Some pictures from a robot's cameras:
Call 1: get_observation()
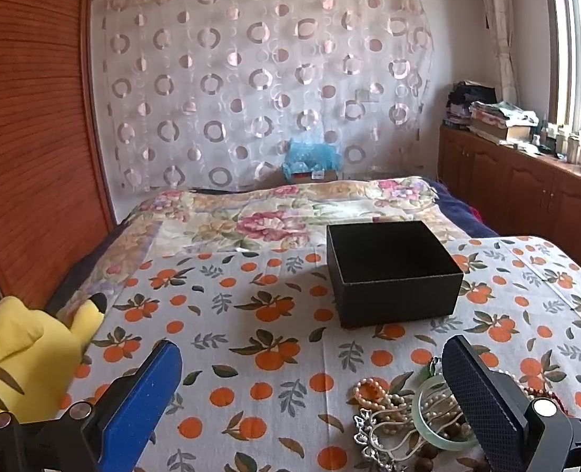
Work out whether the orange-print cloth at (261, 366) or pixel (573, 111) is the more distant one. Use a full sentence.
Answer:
Of the orange-print cloth at (261, 366) and pixel (573, 111), the camera is farther from pixel (573, 111).
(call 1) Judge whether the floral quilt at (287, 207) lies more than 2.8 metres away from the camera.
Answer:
no
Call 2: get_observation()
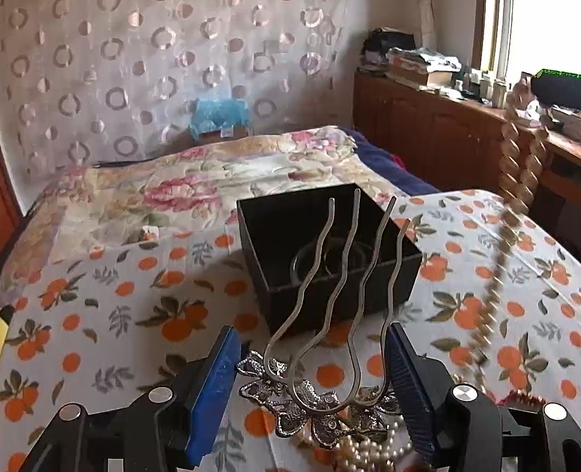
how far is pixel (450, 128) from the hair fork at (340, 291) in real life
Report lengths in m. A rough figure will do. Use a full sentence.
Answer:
In the real scene, the hair fork at (340, 291) and pixel (450, 128) are separated by 1.6 metres, point to point.
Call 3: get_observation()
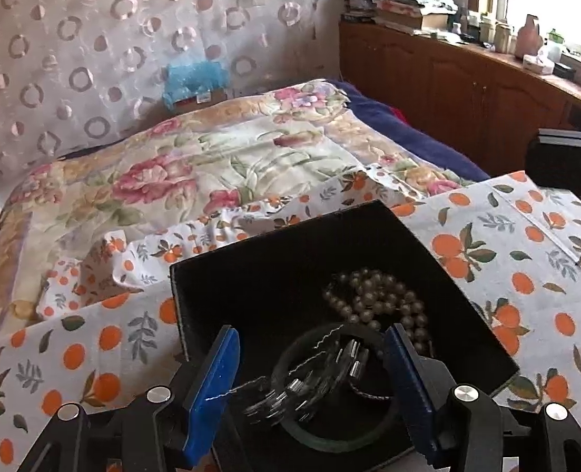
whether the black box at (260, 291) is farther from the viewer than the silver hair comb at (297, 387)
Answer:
yes
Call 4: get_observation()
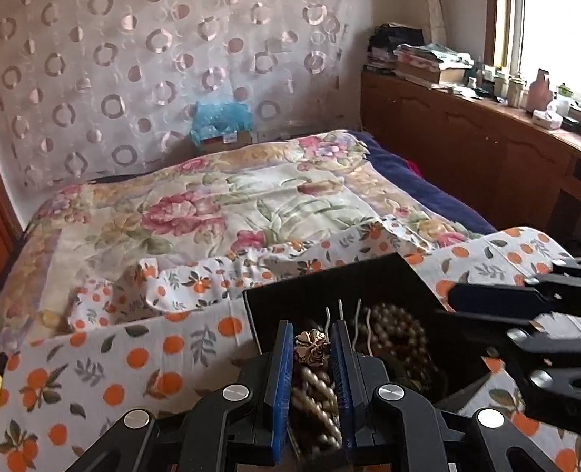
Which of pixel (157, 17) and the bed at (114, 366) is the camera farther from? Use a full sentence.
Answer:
Between the bed at (114, 366) and pixel (157, 17), the one that lies farther from the camera is pixel (157, 17).
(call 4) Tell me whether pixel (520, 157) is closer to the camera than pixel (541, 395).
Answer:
no
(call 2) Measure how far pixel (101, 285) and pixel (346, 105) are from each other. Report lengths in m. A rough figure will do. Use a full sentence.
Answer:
Going straight from pixel (101, 285) to pixel (346, 105) covers 2.3 metres.
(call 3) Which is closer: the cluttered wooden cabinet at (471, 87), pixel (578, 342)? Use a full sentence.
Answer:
For the cluttered wooden cabinet at (471, 87) versus pixel (578, 342), closer to the camera is pixel (578, 342).
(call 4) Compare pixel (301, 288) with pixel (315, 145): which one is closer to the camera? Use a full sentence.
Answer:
Out of pixel (301, 288) and pixel (315, 145), closest to the camera is pixel (301, 288).
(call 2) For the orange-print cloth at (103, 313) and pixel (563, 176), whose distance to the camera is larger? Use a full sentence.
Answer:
As for the orange-print cloth at (103, 313) and pixel (563, 176), the farther away is pixel (563, 176).
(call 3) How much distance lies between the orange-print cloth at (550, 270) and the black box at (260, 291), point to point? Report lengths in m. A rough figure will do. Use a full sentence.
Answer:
From the orange-print cloth at (550, 270) to the black box at (260, 291) it is 0.2 metres.
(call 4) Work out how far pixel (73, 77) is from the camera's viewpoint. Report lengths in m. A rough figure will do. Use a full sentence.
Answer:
Measured from the camera, pixel (73, 77) is 1.4 metres away.
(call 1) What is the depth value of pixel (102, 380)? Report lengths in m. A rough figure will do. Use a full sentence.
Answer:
Along the camera's viewing axis, pixel (102, 380) is 0.3 metres out.
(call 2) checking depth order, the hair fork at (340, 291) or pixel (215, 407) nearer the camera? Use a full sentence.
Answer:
Comparing how far the hair fork at (340, 291) and pixel (215, 407) are from the camera, the nearer is pixel (215, 407).
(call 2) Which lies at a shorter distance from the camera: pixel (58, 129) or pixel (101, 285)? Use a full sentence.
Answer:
Between pixel (58, 129) and pixel (101, 285), the one that comes first in depth is pixel (101, 285).
